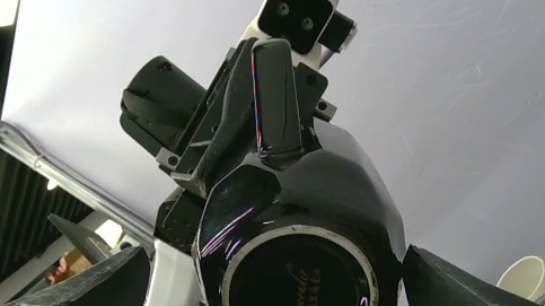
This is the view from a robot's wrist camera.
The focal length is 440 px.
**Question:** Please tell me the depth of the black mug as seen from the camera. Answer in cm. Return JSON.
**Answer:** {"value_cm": 12.4}

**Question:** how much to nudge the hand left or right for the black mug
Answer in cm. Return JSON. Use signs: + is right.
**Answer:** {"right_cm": 0.8}

